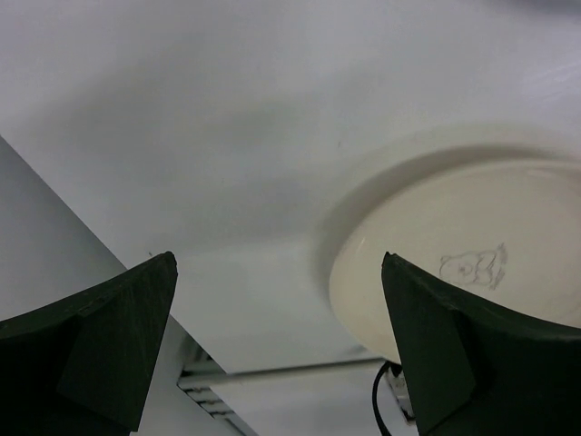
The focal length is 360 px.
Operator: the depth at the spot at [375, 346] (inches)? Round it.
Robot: 11 inches.
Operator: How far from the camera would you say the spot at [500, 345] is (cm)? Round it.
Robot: 7 centimetres.
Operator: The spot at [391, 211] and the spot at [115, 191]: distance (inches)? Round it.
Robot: 7 inches.
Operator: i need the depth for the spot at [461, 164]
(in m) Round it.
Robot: 0.20 metres.
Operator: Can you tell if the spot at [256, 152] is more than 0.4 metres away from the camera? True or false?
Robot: False.
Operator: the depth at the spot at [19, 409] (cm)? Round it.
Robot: 7 centimetres.
